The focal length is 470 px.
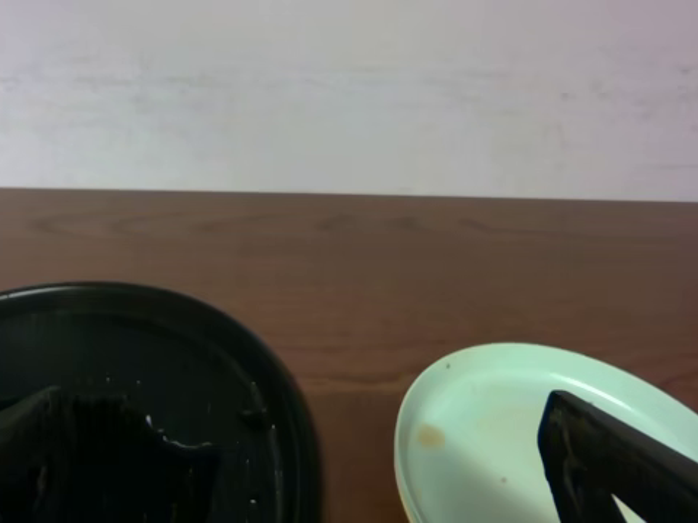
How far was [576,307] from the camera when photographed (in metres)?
0.431

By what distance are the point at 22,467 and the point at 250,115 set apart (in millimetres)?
523

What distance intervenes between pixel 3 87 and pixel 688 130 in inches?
32.70

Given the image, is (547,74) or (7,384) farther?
(547,74)

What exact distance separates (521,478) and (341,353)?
142mm

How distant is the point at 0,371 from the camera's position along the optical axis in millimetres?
307

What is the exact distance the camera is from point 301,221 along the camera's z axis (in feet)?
1.777

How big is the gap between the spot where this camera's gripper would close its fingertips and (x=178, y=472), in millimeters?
201

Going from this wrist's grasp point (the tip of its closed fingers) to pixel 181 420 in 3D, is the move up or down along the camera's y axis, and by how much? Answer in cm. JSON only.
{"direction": "down", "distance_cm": 6.6}

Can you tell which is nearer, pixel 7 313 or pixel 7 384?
pixel 7 384

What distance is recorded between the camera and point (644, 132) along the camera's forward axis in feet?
2.024

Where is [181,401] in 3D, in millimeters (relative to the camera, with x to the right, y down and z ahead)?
(-110, 92, 299)

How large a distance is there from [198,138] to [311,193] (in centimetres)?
15.7

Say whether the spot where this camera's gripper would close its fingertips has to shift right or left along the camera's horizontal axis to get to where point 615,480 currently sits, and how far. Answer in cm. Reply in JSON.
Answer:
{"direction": "right", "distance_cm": 5.2}

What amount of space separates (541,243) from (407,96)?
0.225 m

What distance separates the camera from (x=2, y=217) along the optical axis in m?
0.504

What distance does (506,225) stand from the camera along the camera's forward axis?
564 mm

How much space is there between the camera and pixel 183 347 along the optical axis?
1.120 ft

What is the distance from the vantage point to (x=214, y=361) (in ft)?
1.088

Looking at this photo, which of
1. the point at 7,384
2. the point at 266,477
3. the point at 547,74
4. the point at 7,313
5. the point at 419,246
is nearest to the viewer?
the point at 266,477

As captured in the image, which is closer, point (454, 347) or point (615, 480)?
point (615, 480)

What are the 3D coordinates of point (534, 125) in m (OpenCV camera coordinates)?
(0.224, -0.166, 0.598)

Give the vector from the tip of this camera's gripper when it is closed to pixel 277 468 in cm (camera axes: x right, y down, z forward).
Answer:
(-3.1, 8.3, 16.9)

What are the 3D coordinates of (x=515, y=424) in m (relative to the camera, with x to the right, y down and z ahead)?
(0.101, 0.100, 0.299)

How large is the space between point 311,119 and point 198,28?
6.29 inches

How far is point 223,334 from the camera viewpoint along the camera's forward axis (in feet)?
1.150

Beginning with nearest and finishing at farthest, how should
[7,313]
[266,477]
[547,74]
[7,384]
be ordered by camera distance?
[266,477]
[7,384]
[7,313]
[547,74]
